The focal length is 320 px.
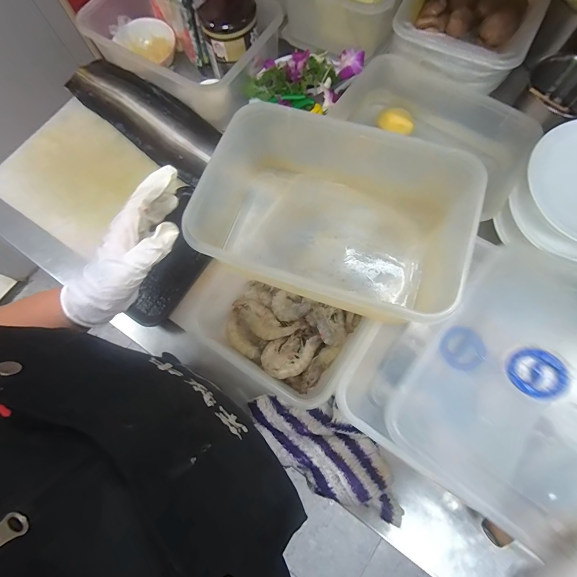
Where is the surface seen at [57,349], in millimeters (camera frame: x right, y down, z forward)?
(-175, 46, 240)

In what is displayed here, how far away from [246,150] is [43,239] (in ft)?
1.453

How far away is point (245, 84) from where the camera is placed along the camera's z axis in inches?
22.96

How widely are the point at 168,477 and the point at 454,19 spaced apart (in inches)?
32.28

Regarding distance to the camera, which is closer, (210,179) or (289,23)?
(210,179)

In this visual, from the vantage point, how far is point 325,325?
0.465 meters

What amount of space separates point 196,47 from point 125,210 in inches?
19.33

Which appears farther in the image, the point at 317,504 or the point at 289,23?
the point at 317,504

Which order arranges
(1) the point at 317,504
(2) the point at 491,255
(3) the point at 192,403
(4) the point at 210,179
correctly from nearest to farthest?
(3) the point at 192,403
(4) the point at 210,179
(2) the point at 491,255
(1) the point at 317,504

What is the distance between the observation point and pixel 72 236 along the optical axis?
23.35 inches

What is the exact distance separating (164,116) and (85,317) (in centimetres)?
48.5

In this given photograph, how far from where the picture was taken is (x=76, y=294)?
0.314 meters

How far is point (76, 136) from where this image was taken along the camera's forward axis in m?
0.638

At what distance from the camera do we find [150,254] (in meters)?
0.321

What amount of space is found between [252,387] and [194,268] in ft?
0.716

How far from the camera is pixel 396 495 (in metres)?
0.442

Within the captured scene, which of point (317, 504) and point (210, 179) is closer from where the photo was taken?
point (210, 179)

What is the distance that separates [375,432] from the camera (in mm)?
372

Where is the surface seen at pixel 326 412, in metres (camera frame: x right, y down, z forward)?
(0.056, 0.185, 0.470)

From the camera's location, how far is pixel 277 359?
463 millimetres

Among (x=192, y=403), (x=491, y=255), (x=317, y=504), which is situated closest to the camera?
(x=192, y=403)

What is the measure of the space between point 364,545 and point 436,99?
1.365 metres

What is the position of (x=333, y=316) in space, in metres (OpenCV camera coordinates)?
(0.069, 0.043, 0.484)
